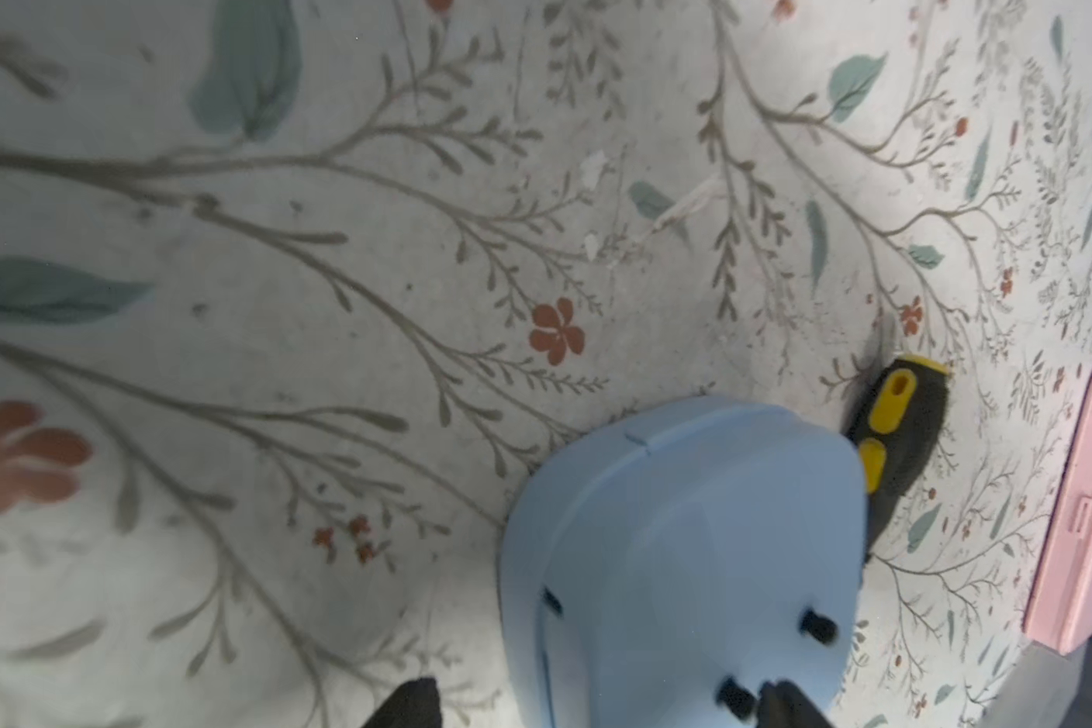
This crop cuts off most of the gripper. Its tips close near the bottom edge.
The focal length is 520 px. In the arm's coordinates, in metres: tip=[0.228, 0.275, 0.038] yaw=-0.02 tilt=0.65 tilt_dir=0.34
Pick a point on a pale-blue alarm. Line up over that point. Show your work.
Pale-blue alarm: at (679, 568)
Where the gripper would land: (596, 696)
Error right in the picture ≈ 0.018 m
Error up in the picture ≈ 0.020 m
Picture right, in the arm's axes = (cos(yaw), sin(yaw)) = (cos(-0.02), sin(-0.02)) = (1.000, -0.020)
Picture up, in the arm's axes = (-sin(yaw), cos(yaw)) = (0.020, 1.000)
Move = error right · picture right + error up · picture up = 0.018 · (1.000, -0.020) + 0.020 · (0.020, 1.000) = (0.018, 0.020) m
Goal = tip + move = (0.228, 0.275) + (0.018, 0.020) = (0.246, 0.295) m
Distance to move = √(0.018² + 0.020²) = 0.027 m
Lined up before moving (within 0.02 m)? 0.027 ≥ 0.02, so no
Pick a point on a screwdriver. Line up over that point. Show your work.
Screwdriver: at (893, 423)
Where the gripper would land: (596, 696)
Error right in the picture ≈ 0.141 m
Error up in the picture ≈ 0.024 m
Picture right, in the arm's axes = (cos(yaw), sin(yaw)) = (cos(-0.02), sin(-0.02)) = (1.000, -0.020)
Picture up, in the arm's axes = (-sin(yaw), cos(yaw)) = (0.020, 1.000)
Move = error right · picture right + error up · picture up = 0.141 · (1.000, -0.020) + 0.024 · (0.020, 1.000) = (0.141, 0.021) m
Goal = tip + move = (0.228, 0.275) + (0.141, 0.021) = (0.369, 0.296) m
Distance to move = √(0.141² + 0.021²) = 0.143 m
Lined up before moving (within 0.02 m)? 0.143 ≥ 0.02, so no
